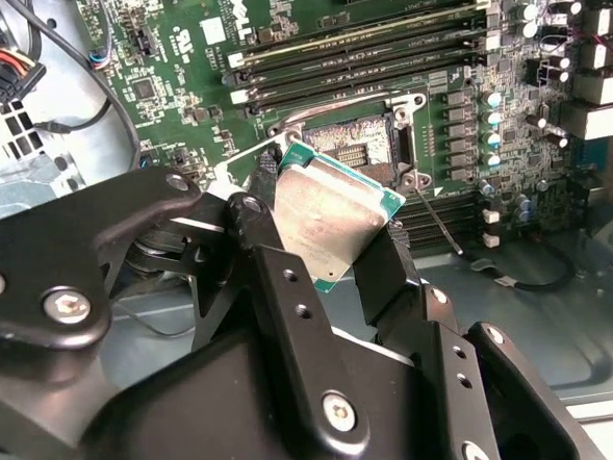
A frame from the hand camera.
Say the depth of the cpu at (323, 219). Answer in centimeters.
14.5
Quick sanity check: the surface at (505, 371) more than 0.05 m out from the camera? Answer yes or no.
Yes
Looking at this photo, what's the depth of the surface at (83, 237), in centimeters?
7.4
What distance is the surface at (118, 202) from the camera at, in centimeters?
8.8
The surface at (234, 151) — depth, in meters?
0.278
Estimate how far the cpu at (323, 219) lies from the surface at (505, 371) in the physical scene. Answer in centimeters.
7.2
